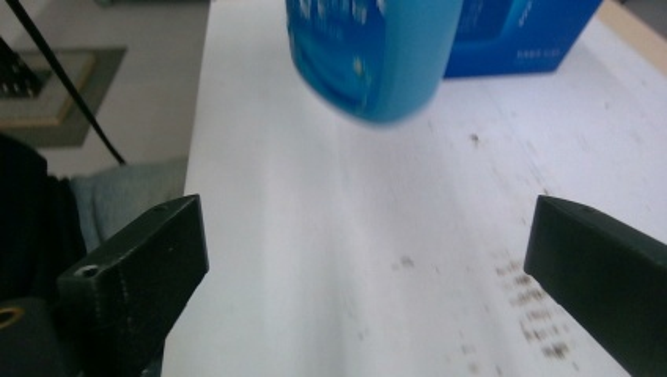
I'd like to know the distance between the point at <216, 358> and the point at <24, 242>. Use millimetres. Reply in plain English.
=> Somewhere around 226 millimeters.
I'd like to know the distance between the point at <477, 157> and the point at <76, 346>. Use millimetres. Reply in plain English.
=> Somewhere around 303 millimeters.
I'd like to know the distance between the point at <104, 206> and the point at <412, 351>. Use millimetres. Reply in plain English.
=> Somewhere around 340 millimeters.
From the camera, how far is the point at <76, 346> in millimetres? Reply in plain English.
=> Close to 58 millimeters.
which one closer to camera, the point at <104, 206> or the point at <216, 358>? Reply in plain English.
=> The point at <216, 358> sits closer.
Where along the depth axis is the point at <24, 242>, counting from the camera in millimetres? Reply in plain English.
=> 297 millimeters.
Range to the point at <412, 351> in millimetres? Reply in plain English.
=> I'd say 209 millimeters.
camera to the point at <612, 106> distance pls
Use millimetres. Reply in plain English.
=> Estimated at 346 millimeters.
